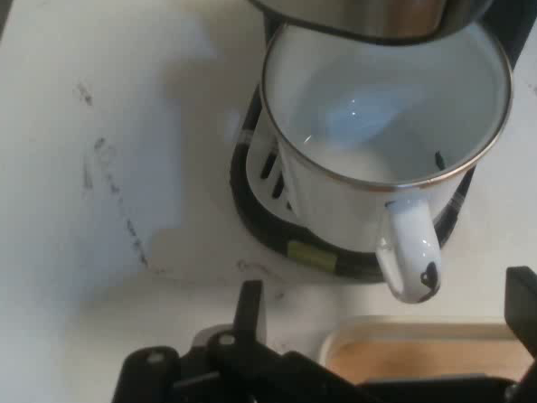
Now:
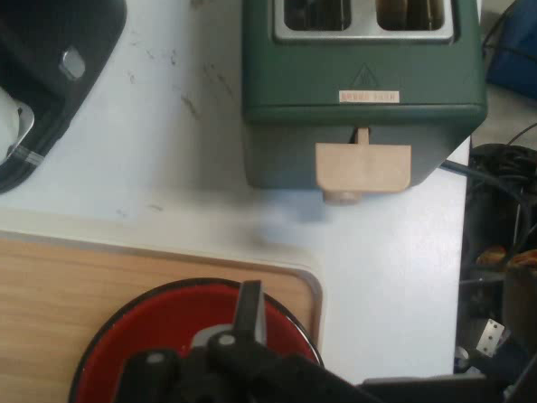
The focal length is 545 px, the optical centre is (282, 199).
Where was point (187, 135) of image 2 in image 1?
out of view
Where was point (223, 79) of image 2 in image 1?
out of view
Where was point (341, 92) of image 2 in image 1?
out of view
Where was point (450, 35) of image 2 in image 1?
out of view
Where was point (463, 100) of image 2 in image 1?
out of view
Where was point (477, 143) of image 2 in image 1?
out of view
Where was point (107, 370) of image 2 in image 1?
out of view
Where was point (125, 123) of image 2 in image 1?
out of view
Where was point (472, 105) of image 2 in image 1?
out of view
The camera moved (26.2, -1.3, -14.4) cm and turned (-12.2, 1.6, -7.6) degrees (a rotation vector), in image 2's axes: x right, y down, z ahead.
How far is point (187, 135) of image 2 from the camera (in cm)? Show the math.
In image 1: out of view, so can't triangulate
Estimated depth ≈ 43.0 cm
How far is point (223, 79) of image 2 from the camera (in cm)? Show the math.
In image 1: out of view, so can't triangulate
Estimated depth ≈ 44.1 cm
